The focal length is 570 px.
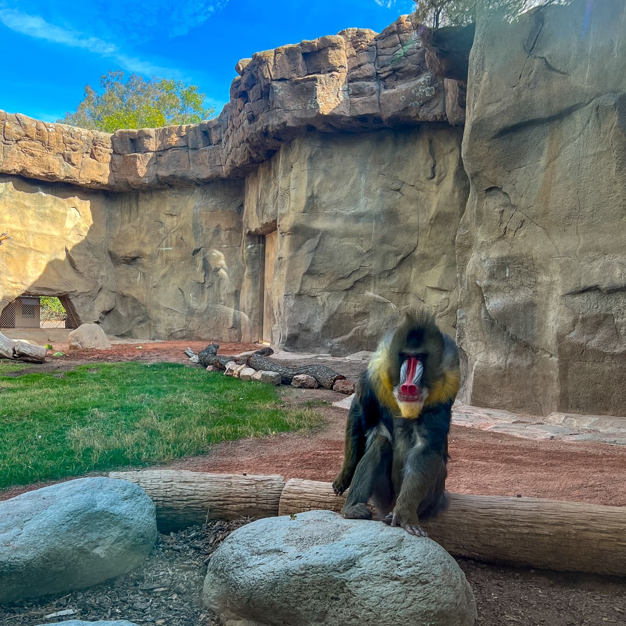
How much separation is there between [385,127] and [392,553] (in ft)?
44.0

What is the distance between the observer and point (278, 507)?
4.03 m

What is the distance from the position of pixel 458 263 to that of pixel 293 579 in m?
8.33

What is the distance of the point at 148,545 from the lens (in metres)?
3.70

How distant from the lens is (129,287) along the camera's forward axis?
21578 mm

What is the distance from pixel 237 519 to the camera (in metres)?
4.09

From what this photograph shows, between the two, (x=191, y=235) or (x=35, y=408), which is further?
(x=191, y=235)

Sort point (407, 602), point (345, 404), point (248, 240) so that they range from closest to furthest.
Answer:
point (407, 602)
point (345, 404)
point (248, 240)

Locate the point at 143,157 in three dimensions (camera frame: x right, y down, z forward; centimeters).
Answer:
(-594, -544, 2000)

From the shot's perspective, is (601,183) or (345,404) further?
(345,404)

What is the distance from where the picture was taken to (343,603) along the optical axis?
2848 millimetres

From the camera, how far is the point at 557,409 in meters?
7.96

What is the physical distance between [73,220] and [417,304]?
42.6ft

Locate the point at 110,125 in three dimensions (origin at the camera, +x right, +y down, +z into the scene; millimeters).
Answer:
(-12114, -11238, 34281)

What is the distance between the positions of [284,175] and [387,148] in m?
3.00

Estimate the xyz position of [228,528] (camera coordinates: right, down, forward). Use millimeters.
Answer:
(-594, 1520, 4031)

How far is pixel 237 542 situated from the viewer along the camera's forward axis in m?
3.27

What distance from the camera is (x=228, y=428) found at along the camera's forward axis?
23.0 ft

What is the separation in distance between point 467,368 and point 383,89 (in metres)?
7.56

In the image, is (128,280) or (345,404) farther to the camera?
(128,280)

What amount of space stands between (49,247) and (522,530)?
64.8 feet

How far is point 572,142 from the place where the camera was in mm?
7812

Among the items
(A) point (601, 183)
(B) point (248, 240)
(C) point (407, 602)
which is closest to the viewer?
(C) point (407, 602)
